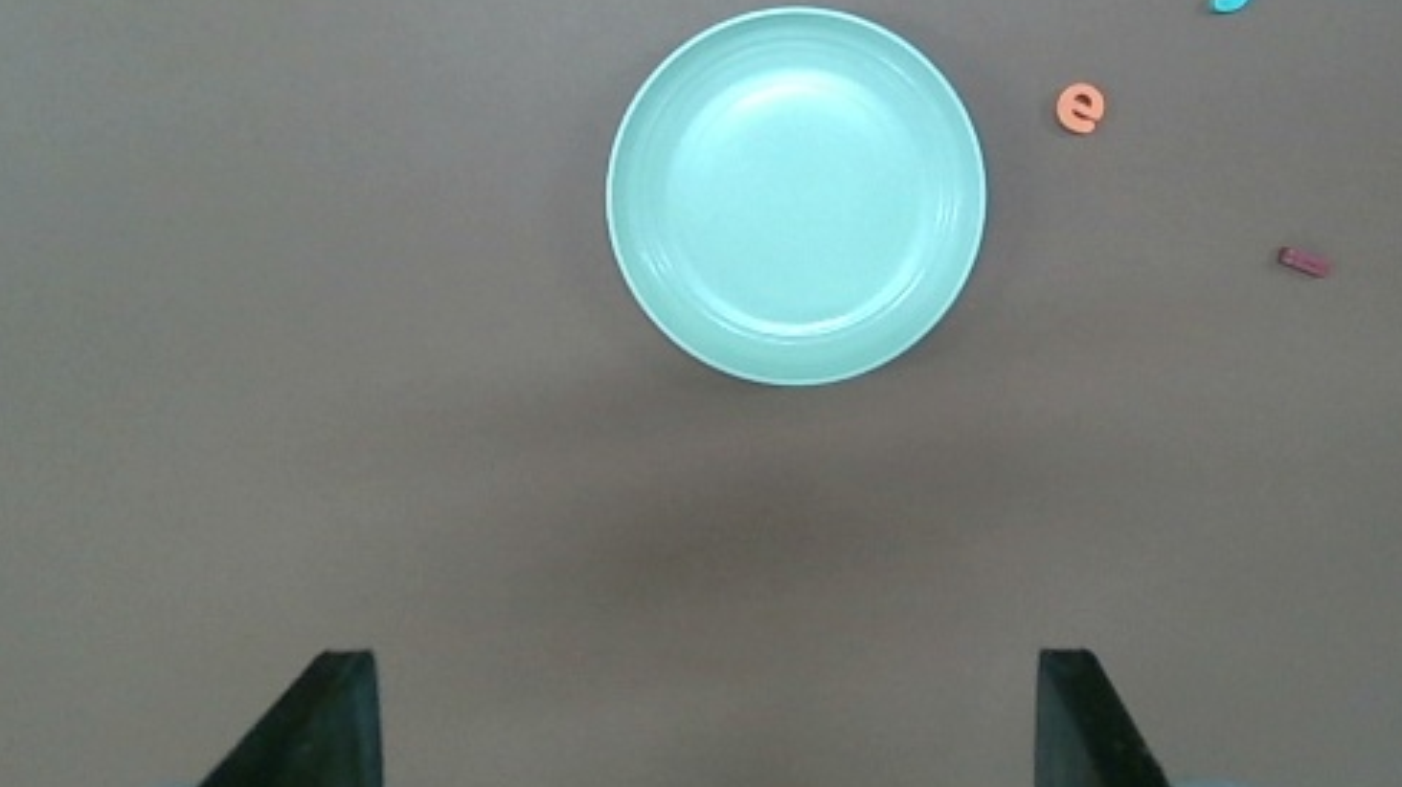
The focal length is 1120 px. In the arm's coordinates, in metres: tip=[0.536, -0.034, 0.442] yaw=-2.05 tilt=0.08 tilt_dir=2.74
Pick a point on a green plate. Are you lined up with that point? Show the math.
Green plate: at (794, 170)
Where the gripper would land: (758, 235)
Offset right in the picture: about 0.020 m
Offset up in the picture: about 0.034 m
Picture right, in the arm's axes = (cos(yaw), sin(yaw)) = (cos(-2.05), sin(-2.05)) = (-0.461, -0.887)
Picture up, in the arm's axes = (-sin(yaw), cos(yaw)) = (0.887, -0.461)
Move = offset right * picture right + offset up * picture up = 0.020 * (-0.461, -0.887) + 0.034 * (0.887, -0.461) = (0.021, -0.033) m
Target = tip + move = (0.536, -0.034) + (0.021, -0.033) = (0.557, -0.067) m
Distance to move = sqrt(0.021^2 + (-0.033)^2) = 0.039 m
Lined up (within 0.02 m)? 0.039 >= 0.02, so no
